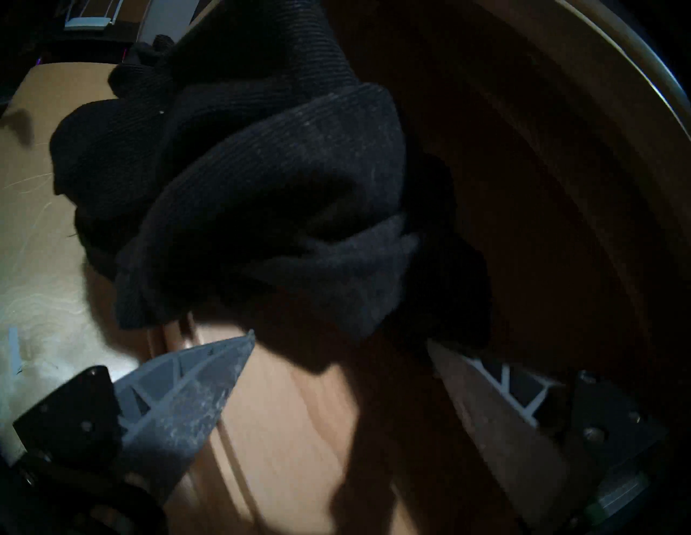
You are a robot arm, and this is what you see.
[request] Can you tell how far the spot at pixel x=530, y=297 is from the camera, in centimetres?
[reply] Around 29.0 cm
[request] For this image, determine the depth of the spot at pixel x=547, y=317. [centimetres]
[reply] Around 28.0 cm
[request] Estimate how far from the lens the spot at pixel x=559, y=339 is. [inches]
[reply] Around 10.8 in
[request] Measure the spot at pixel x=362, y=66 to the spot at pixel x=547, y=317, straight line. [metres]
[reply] Around 0.351 m
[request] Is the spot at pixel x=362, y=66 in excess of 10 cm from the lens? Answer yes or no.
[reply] Yes
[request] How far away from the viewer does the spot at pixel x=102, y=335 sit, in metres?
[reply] Around 0.208 m
